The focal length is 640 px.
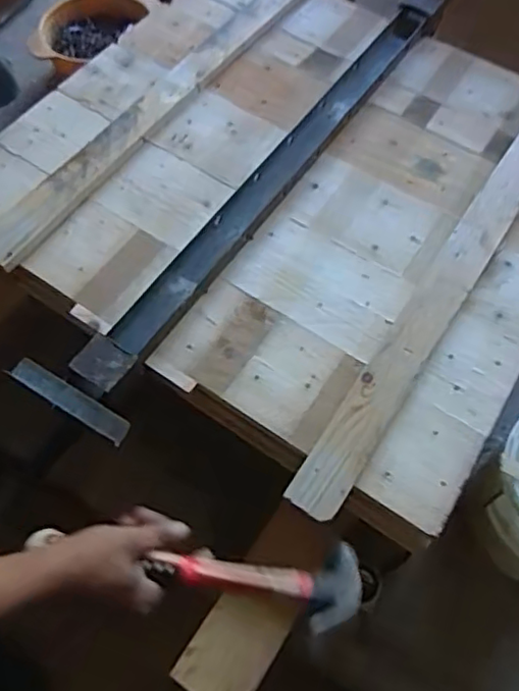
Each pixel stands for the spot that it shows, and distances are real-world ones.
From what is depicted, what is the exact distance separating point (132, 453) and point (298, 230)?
1.210ft

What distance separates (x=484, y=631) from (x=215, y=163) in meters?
0.724

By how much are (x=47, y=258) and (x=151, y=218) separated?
14.7cm

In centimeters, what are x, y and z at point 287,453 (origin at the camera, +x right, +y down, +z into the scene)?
(3.5, 12.3, 78.9)

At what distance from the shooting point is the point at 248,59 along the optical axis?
1048 mm

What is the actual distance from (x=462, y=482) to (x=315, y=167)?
48.3cm

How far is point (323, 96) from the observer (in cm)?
99.2

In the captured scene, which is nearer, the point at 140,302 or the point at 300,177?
the point at 140,302

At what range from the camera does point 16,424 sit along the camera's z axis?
899mm

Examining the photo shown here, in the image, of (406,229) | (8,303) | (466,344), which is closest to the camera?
(466,344)

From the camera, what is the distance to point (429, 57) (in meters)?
1.035

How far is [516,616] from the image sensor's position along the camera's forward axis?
0.849 metres

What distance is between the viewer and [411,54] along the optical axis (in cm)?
102.9

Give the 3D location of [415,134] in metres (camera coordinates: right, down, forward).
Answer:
(0.247, -0.338, 0.968)

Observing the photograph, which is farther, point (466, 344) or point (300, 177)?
point (300, 177)

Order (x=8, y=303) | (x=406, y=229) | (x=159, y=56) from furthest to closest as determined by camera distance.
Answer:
1. (x=159, y=56)
2. (x=8, y=303)
3. (x=406, y=229)

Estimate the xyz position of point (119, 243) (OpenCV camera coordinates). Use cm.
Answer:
(-18.8, -14.5, 87.3)

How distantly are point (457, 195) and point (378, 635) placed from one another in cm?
60.5

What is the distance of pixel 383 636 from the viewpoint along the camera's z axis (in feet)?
2.769

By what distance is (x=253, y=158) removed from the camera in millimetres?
944

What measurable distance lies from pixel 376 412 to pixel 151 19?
0.849 metres

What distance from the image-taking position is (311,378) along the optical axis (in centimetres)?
78.0
